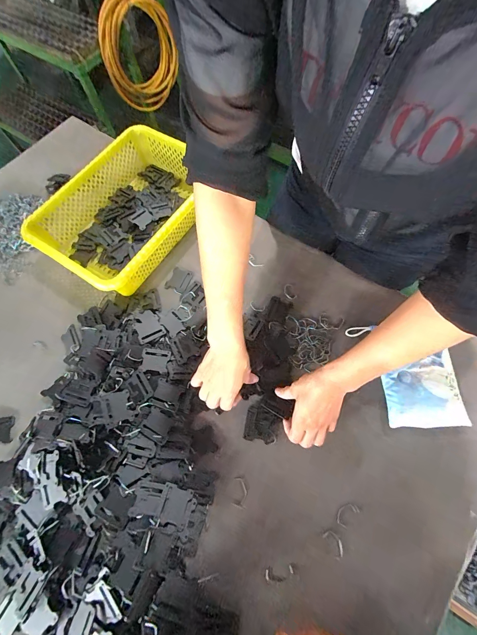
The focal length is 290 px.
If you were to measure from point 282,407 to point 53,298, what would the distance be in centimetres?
50.6

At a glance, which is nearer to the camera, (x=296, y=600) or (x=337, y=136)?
(x=337, y=136)

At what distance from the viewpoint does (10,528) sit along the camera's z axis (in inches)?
16.83

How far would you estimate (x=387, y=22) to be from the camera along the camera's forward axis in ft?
0.487

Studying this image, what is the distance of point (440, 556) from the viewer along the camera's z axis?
0.390 m

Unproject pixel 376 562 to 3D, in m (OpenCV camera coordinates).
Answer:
(0.189, 0.336, 0.392)

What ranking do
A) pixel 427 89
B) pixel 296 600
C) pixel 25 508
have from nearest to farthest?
pixel 427 89 < pixel 296 600 < pixel 25 508

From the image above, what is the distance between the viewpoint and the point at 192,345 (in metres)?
0.520

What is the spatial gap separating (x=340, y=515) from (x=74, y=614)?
38.2cm

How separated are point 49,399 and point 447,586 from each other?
66.0cm

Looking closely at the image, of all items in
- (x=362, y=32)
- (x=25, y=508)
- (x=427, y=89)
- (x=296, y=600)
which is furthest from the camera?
(x=25, y=508)

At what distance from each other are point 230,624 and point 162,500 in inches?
6.98

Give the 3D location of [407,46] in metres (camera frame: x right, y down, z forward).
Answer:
(0.090, -0.144, 0.151)

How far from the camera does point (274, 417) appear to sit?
471mm

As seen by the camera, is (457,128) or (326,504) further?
(326,504)

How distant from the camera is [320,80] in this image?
0.613 ft

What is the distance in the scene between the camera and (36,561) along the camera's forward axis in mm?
399

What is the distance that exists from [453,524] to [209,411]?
1.265 feet

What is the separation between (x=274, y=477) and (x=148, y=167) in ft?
2.423

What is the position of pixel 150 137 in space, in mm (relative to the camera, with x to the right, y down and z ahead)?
(-200, -413, 653)

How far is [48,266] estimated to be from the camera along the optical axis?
62.4 centimetres

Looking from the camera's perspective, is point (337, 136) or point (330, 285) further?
point (330, 285)

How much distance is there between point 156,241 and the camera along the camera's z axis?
1.716ft
